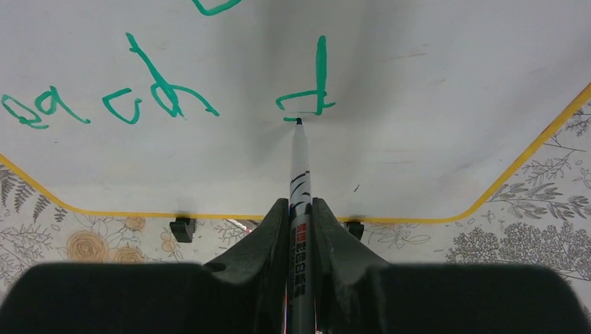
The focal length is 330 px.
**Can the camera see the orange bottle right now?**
No

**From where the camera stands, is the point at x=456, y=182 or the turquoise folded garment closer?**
Not in view

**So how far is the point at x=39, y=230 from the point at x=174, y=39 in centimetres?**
~28.6 cm

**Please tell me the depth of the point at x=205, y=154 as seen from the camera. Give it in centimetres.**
~21.6 cm

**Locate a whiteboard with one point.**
x=433, y=93

